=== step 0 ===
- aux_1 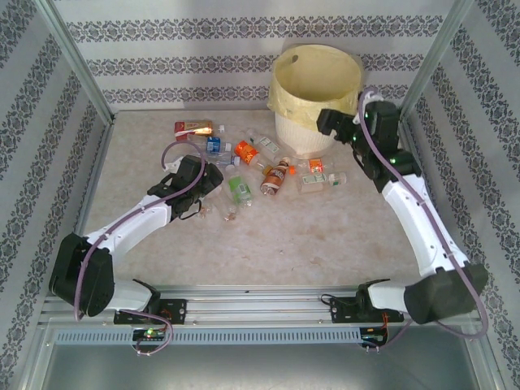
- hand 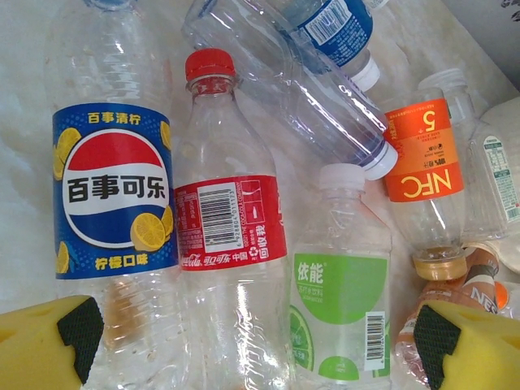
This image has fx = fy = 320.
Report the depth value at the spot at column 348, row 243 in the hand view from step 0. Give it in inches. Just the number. 8.0
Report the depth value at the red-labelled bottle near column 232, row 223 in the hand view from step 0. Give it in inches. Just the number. 6.3
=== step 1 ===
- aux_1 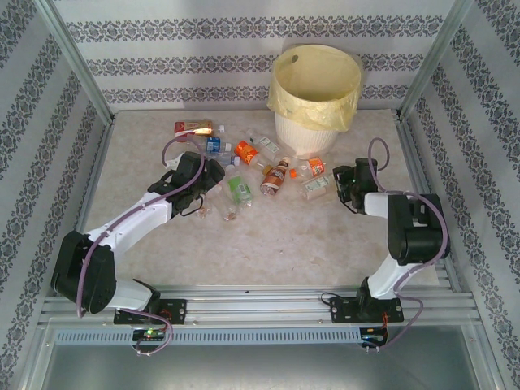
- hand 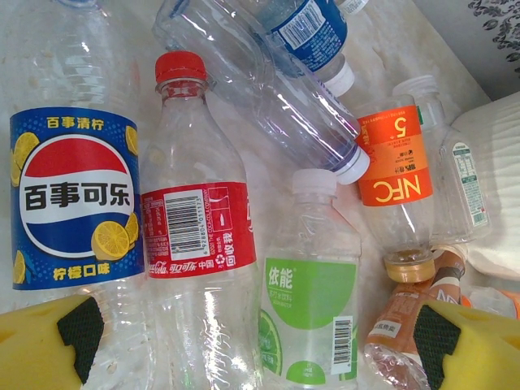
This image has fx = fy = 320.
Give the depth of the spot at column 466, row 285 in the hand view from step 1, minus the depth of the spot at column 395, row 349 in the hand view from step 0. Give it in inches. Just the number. 4.6
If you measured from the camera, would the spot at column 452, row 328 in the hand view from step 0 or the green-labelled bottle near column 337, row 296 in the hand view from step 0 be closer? spot at column 452, row 328 in the hand view from step 0
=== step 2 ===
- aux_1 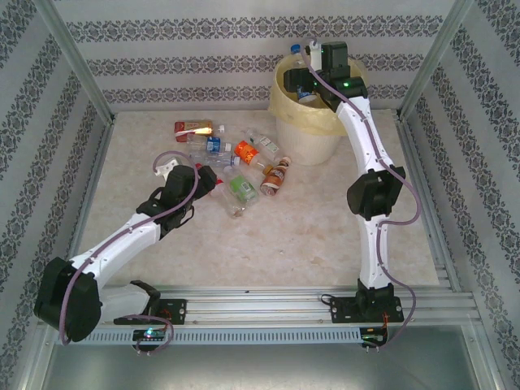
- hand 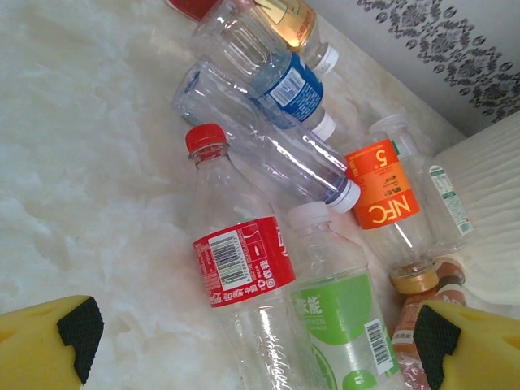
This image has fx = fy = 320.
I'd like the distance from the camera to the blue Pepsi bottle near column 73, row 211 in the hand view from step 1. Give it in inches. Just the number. 5.3
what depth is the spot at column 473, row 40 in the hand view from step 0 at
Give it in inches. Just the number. 15.9
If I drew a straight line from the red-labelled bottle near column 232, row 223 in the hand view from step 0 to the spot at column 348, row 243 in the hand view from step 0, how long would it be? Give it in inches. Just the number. 3.3
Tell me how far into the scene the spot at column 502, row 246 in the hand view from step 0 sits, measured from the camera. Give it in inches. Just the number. 13.6
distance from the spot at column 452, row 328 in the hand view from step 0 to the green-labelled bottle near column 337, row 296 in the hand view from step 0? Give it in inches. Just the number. 4.7
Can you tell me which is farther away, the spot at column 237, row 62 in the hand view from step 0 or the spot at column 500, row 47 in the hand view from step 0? spot at column 500, row 47 in the hand view from step 0
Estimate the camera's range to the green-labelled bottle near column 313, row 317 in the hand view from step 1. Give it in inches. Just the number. 7.7
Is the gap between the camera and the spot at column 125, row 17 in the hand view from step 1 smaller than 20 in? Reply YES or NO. YES
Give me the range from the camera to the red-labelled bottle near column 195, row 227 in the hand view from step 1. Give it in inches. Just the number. 6.3
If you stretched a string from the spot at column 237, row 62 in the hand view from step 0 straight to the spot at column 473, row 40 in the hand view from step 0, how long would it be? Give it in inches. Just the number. 14.4
